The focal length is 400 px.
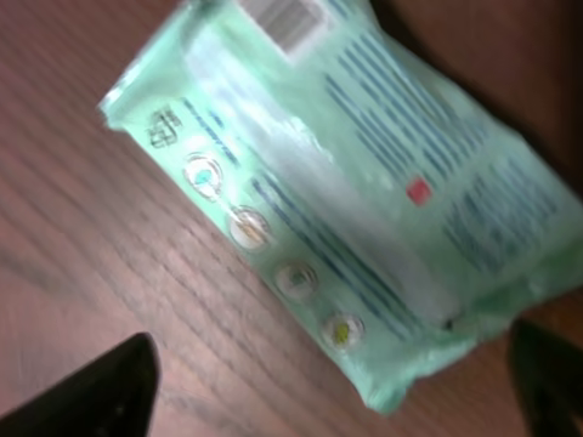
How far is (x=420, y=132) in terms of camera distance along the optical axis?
3.76 inches

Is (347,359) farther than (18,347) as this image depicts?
No

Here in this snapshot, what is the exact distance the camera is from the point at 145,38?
0.128m

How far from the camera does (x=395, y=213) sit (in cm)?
9.7

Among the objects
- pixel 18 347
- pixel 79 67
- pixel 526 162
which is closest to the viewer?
pixel 526 162

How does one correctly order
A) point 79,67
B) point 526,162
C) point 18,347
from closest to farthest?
point 526,162
point 79,67
point 18,347

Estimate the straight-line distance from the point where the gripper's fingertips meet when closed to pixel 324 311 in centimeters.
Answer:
1.7

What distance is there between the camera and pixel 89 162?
0.455 feet

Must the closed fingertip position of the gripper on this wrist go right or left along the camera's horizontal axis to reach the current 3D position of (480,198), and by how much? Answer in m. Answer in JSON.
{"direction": "right", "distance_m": 0.040}

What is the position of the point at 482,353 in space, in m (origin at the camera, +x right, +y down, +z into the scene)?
(0.063, 0.044, 0.123)

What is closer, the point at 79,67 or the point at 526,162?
the point at 526,162

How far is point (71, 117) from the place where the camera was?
13.7 centimetres

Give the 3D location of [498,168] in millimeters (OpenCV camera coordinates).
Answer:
(52, -13, 95)

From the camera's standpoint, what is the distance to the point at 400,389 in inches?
4.59

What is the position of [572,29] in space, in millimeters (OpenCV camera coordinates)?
(80, -54, 104)

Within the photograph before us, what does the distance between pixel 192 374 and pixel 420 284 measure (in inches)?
3.56

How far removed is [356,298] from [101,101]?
10.4 cm

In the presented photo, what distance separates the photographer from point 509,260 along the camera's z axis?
0.315 ft

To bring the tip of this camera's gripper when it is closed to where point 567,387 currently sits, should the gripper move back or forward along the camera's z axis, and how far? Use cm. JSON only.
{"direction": "back", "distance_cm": 2.5}

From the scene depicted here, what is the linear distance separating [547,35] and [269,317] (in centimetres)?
12.2

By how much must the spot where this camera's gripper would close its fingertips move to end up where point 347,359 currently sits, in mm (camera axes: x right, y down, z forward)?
(9, 6, 18)

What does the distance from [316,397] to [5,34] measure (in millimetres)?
160

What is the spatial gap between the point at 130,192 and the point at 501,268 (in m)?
0.117

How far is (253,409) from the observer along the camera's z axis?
142 millimetres

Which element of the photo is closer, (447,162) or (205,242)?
(447,162)

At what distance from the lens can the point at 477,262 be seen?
9.7 centimetres

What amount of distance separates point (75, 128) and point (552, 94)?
0.495 feet
